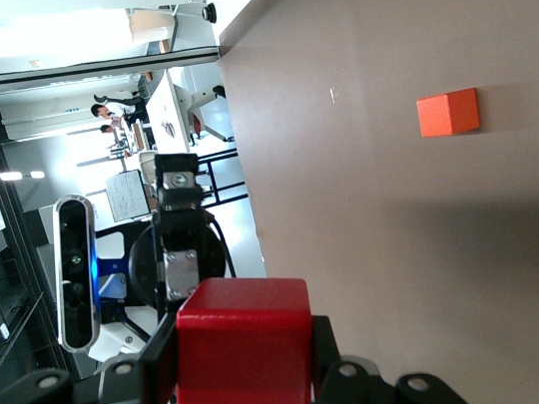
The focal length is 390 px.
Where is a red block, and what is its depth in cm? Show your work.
Pixel: (446, 114)
Opposite edges: (445, 94), (453, 133)
Apparent size = sqrt((453 - 445)**2 + (133 - 94)**2) = 40 px
Physical size ~ 4.8 cm
Depth = focal length * physical size / apparent size = 390 * 4.8 / 40 = 46.8 cm
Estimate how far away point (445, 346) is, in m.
0.645
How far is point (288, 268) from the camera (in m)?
1.254
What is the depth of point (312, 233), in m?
1.017
